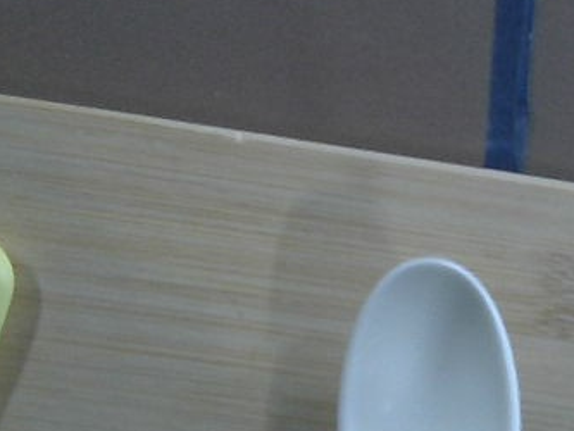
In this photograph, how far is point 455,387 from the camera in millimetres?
153

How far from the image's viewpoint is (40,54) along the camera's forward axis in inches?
7.70

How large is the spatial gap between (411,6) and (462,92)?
24 mm

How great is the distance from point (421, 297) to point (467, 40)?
0.067 meters

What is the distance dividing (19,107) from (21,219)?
2.4 centimetres

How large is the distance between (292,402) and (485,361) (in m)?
0.046

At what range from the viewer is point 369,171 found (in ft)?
0.579

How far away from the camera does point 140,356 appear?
0.586 ft

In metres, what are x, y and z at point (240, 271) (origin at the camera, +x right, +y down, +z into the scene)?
(-0.010, 0.012, 0.178)

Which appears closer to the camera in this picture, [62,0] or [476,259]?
[476,259]

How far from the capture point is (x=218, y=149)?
179 mm

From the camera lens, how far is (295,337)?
17.6 cm

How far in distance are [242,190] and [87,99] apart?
0.149 ft

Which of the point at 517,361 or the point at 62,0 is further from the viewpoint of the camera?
the point at 62,0

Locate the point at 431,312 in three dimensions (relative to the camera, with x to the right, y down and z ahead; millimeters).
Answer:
(29, 20, 158)

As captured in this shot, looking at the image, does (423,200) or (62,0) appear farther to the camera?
(62,0)

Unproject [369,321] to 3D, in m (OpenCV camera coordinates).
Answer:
(0.017, 0.021, 0.160)

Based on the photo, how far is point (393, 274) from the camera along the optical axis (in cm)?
16.1

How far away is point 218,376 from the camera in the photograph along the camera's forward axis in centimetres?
17.7

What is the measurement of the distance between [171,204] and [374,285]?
48mm

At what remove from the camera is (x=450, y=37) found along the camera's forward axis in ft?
0.620
